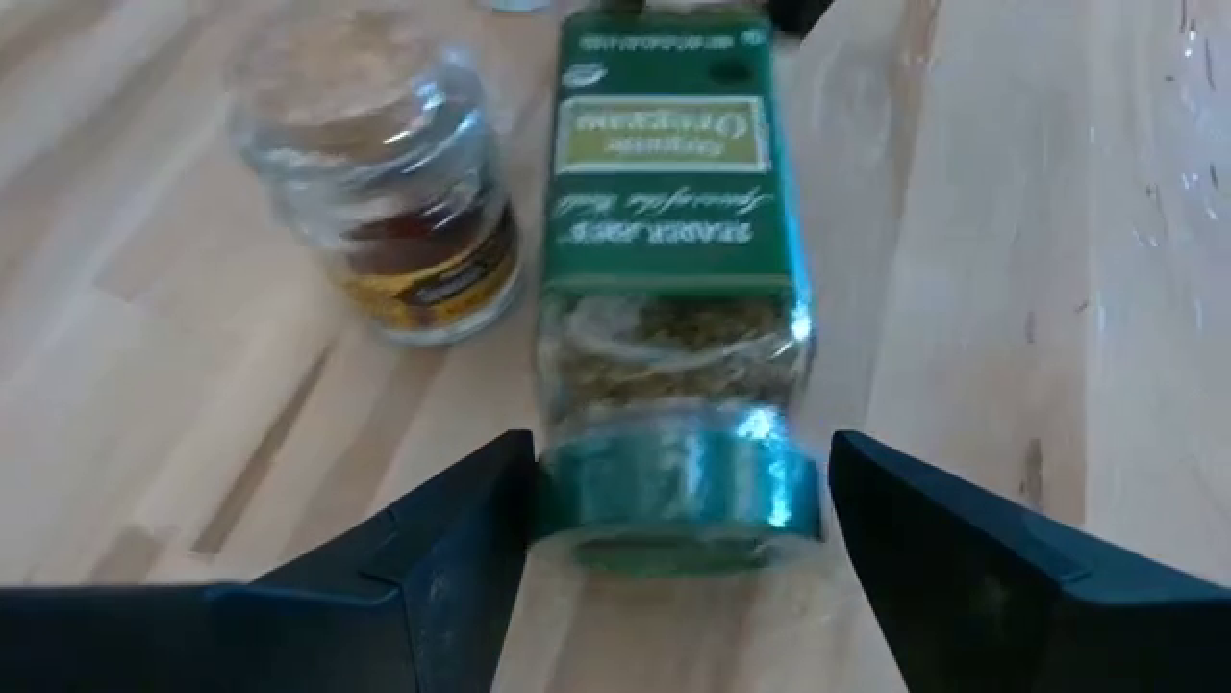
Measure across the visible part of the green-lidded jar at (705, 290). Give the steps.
Actual span ≈ 4.0 cm
Edges: (543, 295), (808, 288)
Span in the image = √((808 − 543)² + (295 − 288)²) = 265 px
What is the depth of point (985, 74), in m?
0.174
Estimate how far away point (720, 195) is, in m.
0.098
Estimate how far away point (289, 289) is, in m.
0.142
